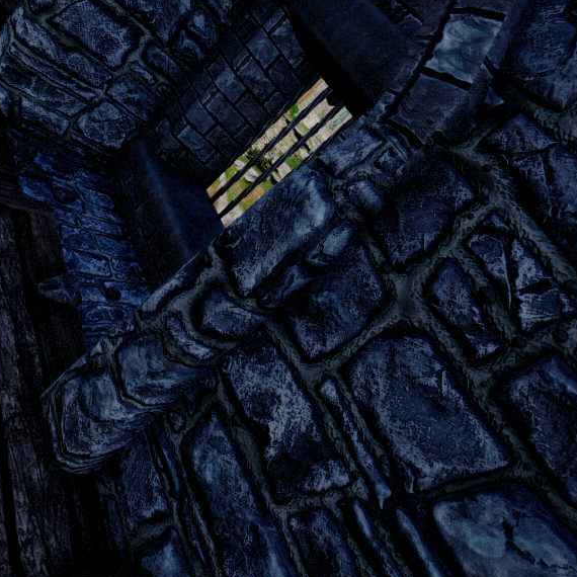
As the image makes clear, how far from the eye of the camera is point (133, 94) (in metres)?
3.49

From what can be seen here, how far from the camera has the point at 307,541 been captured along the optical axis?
135 cm

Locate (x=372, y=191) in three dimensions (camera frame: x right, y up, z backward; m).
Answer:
(0.33, 0.38, -1.26)

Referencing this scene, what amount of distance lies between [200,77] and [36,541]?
4006mm

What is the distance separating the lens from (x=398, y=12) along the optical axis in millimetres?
2461

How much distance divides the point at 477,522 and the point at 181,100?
13.8 feet

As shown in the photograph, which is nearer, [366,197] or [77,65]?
[366,197]

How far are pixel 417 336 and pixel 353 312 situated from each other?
266 millimetres

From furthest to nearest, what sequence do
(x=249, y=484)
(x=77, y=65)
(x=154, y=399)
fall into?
(x=77, y=65) > (x=154, y=399) > (x=249, y=484)

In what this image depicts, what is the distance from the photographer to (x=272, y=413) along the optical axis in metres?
1.49

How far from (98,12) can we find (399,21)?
256cm

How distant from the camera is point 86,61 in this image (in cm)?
306

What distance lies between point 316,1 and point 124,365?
3.24m

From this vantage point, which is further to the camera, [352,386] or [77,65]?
[77,65]

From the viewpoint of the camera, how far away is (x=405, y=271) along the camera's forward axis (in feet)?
4.18

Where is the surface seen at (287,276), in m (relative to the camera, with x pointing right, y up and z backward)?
(0.00, 0.05, -1.35)

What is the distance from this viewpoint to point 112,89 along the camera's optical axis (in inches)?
132

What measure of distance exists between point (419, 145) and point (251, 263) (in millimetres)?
798

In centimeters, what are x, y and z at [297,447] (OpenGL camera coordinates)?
(4, -69, -142)

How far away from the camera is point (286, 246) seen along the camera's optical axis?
1261 mm

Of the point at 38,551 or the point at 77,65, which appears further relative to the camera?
the point at 77,65

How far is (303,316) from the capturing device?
1.47m

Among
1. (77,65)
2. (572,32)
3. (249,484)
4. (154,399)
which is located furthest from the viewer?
(77,65)
